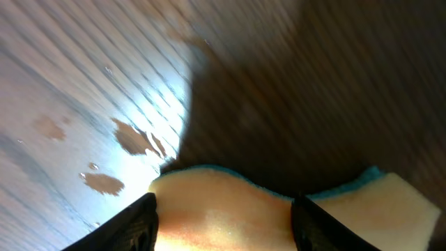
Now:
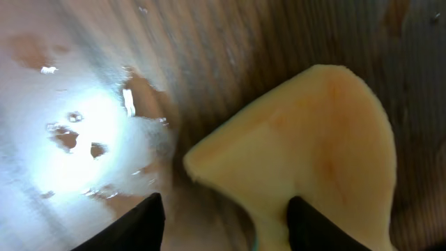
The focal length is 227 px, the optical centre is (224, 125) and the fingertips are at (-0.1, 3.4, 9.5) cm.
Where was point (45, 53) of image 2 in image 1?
[58, 125]
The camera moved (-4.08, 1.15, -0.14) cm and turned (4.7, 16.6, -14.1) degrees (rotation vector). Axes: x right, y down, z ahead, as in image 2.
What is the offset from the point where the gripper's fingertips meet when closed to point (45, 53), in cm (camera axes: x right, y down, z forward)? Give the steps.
Same point in image 1: (58, 125)
Lens distortion: small
Corrected for the turn = (58, 125) rotated by (-4.7, -16.6, 14.1) degrees = (-68, 83)
Shift in x = -68 - 45 = -113 px
Pixels from centre = -68 - 224 = -292 px
Depth = (focal length · move right - pixels from centre · move ahead) / shift = (227 · (-4.08) - (-292) · (-0.14)) / (-113) = (-926.16 - 40.88) / (-113) = -967.04 / (-113) = 8.6 cm
Right of the camera ≈ -6.9 cm
Down from the camera ≈ -2.8 cm
From the fingertips = (right, down, depth) - fingertips = (-6.9, -2.8, 8.6) - (-0.1, 3.4, 9.5) = (-6.8, -6.2, -0.9) cm
Would closing now pinch that exact spot? no
